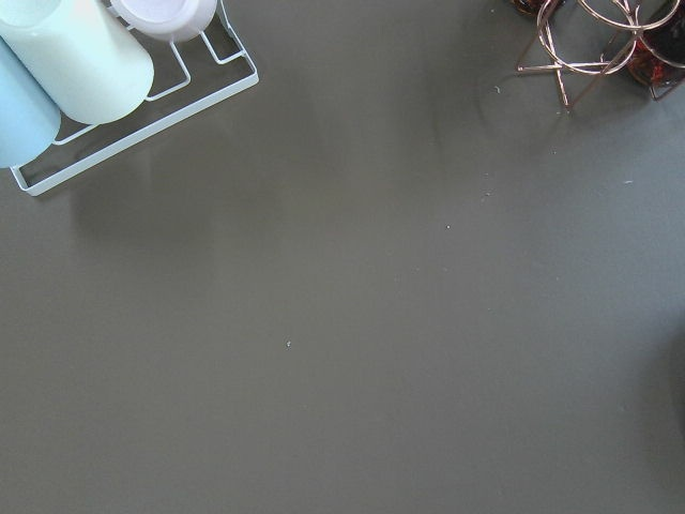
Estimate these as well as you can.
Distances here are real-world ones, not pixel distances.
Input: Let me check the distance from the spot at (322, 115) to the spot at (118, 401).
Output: 11.8 inches.
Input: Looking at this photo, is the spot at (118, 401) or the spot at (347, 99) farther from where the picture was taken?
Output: The spot at (347, 99).
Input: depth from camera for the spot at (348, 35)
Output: 18.7 inches.
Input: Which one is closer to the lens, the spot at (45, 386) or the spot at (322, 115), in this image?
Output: The spot at (45, 386).
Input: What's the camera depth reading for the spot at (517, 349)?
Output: 16.5 inches.
